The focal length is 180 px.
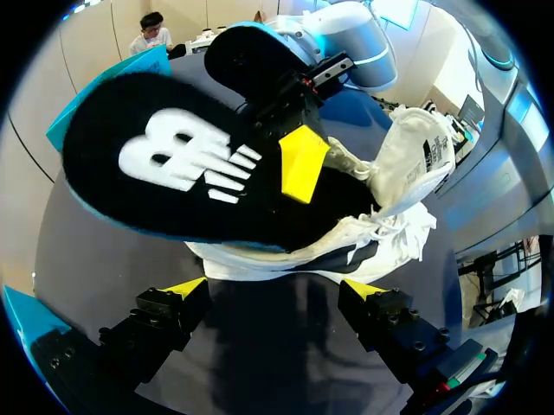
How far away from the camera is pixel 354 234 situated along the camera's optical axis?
0.345ft

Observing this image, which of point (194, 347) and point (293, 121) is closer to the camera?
point (293, 121)

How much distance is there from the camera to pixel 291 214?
0.10 m

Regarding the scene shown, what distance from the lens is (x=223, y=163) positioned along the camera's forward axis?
7.0 cm

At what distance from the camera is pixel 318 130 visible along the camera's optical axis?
0.10 m

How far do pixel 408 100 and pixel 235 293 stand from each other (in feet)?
10.03

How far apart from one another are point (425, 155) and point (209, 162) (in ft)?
0.41

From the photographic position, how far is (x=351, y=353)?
15.1 cm

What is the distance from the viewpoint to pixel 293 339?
16.0 cm

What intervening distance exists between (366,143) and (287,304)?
30.7 centimetres

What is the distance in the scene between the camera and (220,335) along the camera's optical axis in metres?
0.16

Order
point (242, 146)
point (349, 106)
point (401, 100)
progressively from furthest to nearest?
point (401, 100)
point (349, 106)
point (242, 146)

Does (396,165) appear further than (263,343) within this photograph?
No

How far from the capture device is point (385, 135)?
0.33 meters

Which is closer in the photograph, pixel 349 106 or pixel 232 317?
pixel 232 317

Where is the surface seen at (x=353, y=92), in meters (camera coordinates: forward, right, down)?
(0.410, 0.226, -0.342)

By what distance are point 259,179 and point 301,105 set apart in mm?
64

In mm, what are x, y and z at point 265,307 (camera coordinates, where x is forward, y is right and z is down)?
(175, -10, 101)

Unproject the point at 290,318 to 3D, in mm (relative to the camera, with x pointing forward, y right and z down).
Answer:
(171, 16, 114)

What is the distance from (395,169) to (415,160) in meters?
0.02

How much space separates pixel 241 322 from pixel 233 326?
11 mm

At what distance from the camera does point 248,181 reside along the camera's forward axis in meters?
0.08

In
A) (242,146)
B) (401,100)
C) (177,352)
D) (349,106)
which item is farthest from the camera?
(401,100)
